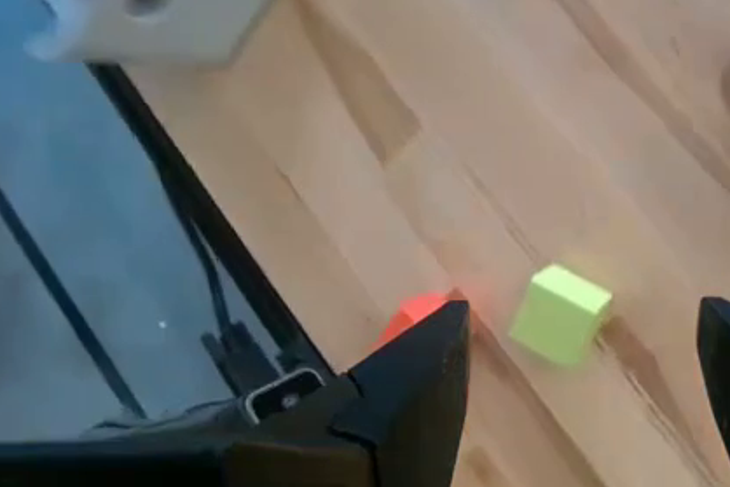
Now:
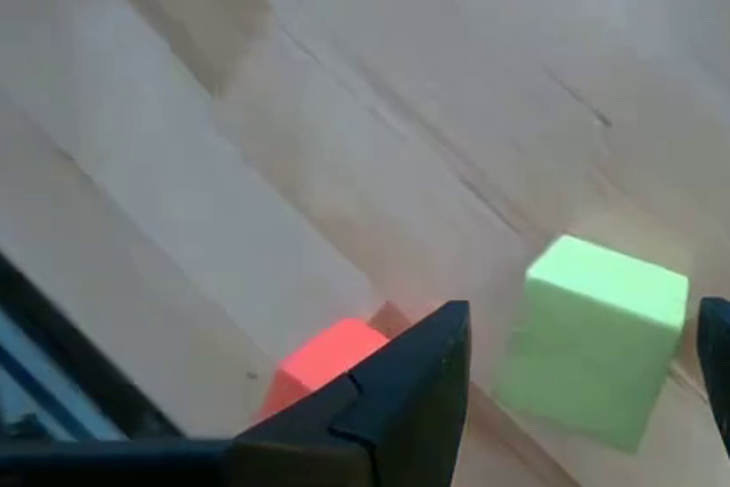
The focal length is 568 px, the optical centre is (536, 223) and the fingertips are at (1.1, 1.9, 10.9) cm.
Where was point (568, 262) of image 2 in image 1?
[553, 278]
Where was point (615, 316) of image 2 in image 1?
[573, 308]
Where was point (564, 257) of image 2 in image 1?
[552, 275]
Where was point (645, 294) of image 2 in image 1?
[589, 299]
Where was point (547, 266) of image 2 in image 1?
[542, 278]
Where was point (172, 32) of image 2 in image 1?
[365, 128]
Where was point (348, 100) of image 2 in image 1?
[455, 180]
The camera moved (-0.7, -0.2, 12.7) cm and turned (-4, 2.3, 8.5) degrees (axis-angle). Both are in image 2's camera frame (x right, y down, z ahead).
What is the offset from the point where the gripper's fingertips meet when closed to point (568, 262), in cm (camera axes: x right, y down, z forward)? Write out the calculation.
Match in image 1: (553, 278)
Lens distortion: small
With the camera's turn undone = (553, 278) rotated by (4, -2.3, -8.5) degrees = (535, 237)
Disparity in x = 535 - 568 = -33 px
Pixels from centre = 535 - 536 = -1 px
Depth = (focal length · move right - pixels from centre · move ahead) / disparity = (568 · (-0.7) - (-1) · 12.7) / (-33) = (-397.6 - (-12.7)) / (-33) = -384.9 / (-33) = 11.7 cm
Right of the camera = (x - centre x) · depth / focal length = (568 - 536) · 11.7 / 568 = 0.7 cm
Down from the camera = (y - centre y) · depth / focal length = (262 - 223) · 11.7 / 568 = 0.8 cm
Offset = (right, down, depth) - fingertips = (0.7, 0.8, 11.7) - (1.1, 1.9, 10.9) = (-0.4, -1.1, 0.8) cm
Between the fingers? maybe
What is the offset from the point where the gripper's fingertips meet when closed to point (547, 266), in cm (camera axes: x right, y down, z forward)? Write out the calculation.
Match in image 1: (542, 278)
Lens distortion: small, but there's too little parallax to triangulate reliably
Depth ≈ 10.5 cm
Right of the camera = (x - centre x) · depth / focal length = (547 - 536) · 10.5 / 568 = 0.2 cm
Down from the camera = (y - centre y) · depth / focal length = (266 - 223) · 10.5 / 568 = 0.8 cm
Offset = (right, down, depth) - fingertips = (0.2, 0.8, 10.5) - (1.1, 1.9, 10.9) = (-0.9, -1.1, -0.4) cm
Between the fingers? maybe
